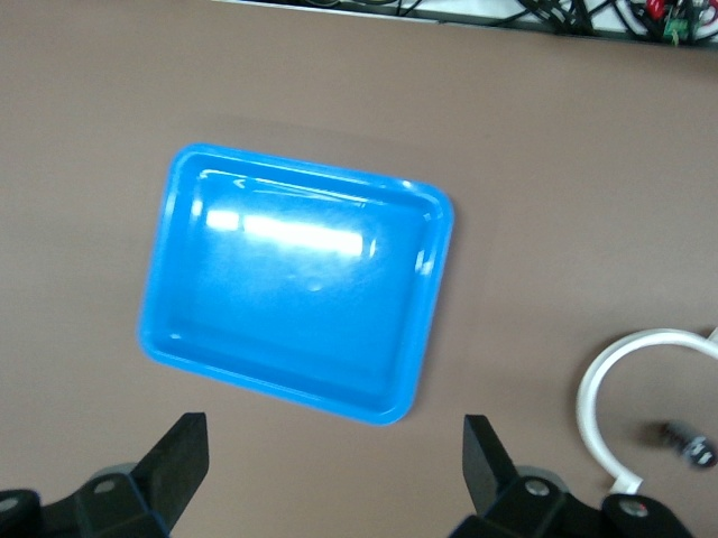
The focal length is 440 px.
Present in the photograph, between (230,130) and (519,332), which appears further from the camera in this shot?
(230,130)

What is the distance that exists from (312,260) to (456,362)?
0.656ft

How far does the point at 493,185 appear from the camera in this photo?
47.4 centimetres

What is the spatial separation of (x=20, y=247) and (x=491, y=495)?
2.210 feet

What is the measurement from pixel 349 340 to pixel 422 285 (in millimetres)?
107

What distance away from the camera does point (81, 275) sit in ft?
1.83

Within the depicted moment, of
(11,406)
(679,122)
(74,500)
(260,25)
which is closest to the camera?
(74,500)

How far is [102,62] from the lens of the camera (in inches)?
21.65

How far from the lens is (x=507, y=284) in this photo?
472 millimetres

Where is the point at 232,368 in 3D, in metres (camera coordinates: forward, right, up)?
(0.506, -0.151, -0.110)

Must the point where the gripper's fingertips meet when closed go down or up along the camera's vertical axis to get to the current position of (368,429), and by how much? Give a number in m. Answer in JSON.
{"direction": "down", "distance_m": 0.117}

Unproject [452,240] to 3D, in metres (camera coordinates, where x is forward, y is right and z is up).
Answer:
(0.481, 0.100, 0.037)

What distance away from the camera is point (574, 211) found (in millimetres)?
460

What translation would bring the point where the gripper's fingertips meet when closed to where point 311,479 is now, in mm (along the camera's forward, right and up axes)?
(345, -50, -180)

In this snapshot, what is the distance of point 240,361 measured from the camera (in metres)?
0.52

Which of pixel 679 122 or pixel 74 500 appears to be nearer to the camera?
pixel 74 500

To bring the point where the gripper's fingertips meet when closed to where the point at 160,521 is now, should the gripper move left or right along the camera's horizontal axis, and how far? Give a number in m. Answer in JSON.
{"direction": "left", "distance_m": 0.030}

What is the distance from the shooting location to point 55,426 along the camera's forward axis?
1.852ft

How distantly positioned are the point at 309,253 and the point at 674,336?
1.276 ft

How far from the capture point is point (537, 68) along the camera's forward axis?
0.47 meters

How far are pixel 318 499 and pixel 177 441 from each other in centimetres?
43.7

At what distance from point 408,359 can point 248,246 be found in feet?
0.76

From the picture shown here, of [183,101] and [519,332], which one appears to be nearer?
[519,332]

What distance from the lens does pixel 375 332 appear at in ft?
1.63

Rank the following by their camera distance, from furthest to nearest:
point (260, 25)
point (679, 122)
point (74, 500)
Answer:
1. point (260, 25)
2. point (679, 122)
3. point (74, 500)

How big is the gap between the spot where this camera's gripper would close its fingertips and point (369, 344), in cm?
33.4

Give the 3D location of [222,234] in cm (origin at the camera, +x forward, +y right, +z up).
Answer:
(52.5, -16.9, 4.7)
